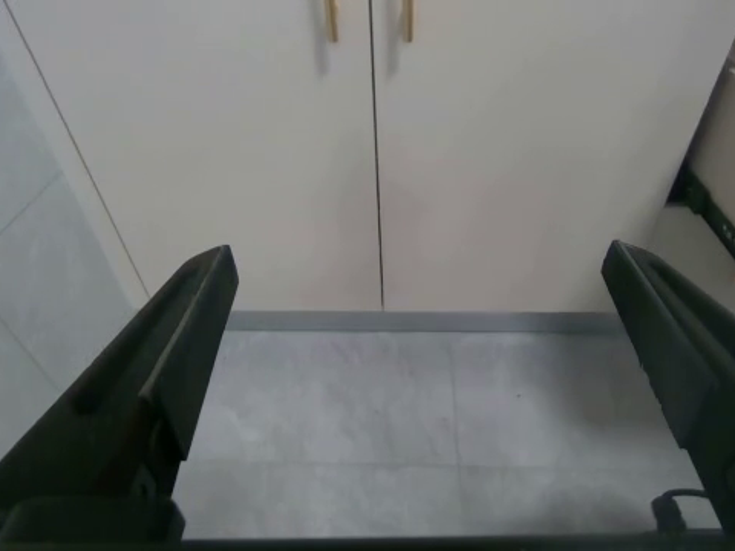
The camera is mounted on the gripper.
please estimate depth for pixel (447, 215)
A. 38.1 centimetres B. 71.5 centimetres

B. 71.5 centimetres

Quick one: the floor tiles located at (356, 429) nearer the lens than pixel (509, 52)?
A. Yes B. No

B. No

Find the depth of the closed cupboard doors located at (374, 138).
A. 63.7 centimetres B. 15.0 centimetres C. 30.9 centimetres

A. 63.7 centimetres

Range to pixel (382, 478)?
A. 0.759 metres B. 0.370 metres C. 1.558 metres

A. 0.759 metres

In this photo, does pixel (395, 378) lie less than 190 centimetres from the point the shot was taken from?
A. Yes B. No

A. Yes

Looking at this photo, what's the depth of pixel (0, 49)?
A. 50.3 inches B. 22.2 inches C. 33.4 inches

B. 22.2 inches

